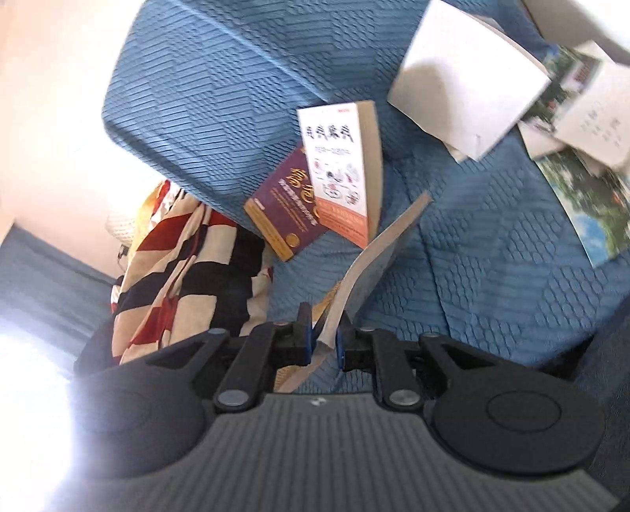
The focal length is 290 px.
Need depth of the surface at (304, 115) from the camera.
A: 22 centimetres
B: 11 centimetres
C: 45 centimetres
C
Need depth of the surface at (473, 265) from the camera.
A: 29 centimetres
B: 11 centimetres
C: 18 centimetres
A
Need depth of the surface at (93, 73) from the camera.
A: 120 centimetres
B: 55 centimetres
A
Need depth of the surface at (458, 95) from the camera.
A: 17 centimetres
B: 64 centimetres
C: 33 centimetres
C
